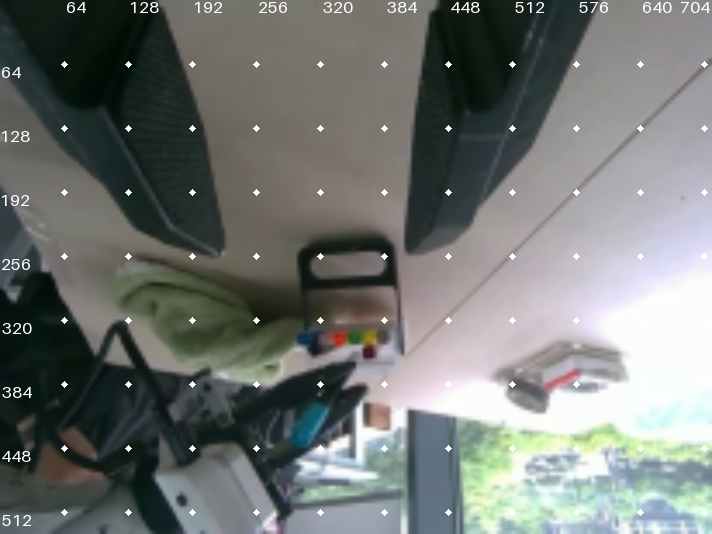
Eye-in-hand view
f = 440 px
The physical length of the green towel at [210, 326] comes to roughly 6.4 inches.
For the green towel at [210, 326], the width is 3.0 inches.
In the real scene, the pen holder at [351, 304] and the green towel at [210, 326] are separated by 5.0 inches, point to point.
